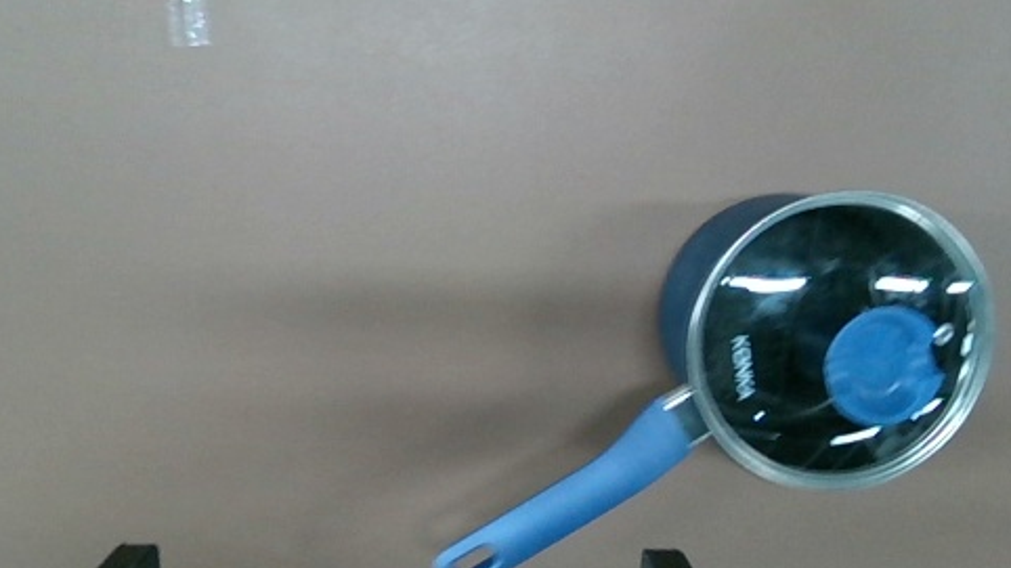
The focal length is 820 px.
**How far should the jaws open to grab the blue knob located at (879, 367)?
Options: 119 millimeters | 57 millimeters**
57 millimeters

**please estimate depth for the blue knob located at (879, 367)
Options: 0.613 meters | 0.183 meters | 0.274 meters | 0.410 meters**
0.410 meters

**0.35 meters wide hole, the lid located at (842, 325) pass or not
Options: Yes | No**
Yes

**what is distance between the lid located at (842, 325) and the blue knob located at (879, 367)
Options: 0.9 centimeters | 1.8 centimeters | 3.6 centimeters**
3.6 centimeters

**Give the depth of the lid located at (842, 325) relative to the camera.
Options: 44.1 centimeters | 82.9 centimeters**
44.1 centimeters

